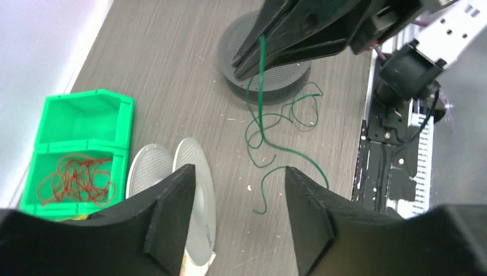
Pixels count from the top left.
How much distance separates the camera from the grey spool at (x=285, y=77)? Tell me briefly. The grey spool at (x=285, y=77) sits 482 mm from the camera.
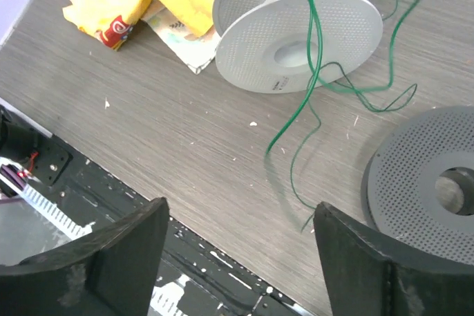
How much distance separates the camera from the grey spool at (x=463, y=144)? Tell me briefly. The grey spool at (x=463, y=144) sits 336 mm from the camera.
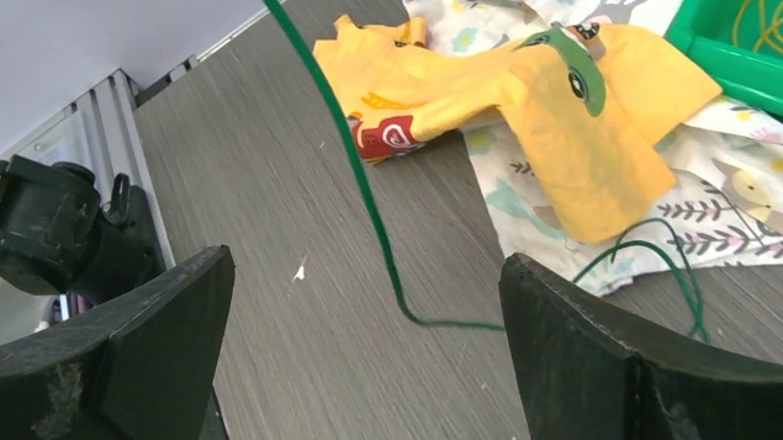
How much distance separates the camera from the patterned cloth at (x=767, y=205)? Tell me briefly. The patterned cloth at (x=767, y=205) sits 311 mm from the camera.
